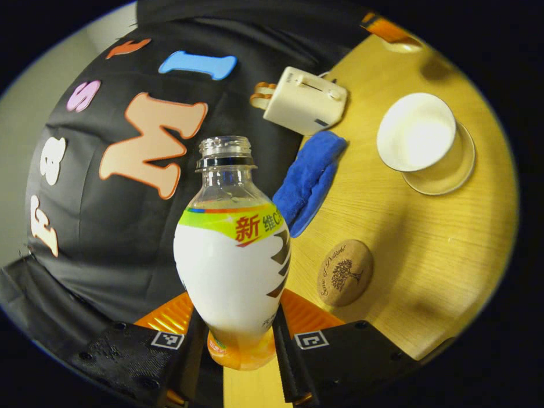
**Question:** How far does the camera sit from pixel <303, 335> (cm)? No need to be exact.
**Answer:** 6cm

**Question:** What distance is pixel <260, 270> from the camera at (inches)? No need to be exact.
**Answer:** 3in

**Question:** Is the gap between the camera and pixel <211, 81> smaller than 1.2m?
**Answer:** Yes

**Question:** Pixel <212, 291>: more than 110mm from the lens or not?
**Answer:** No

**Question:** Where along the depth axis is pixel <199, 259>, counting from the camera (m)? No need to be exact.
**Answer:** 0.07m

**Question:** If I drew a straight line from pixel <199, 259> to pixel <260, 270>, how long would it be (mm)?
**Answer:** 27mm

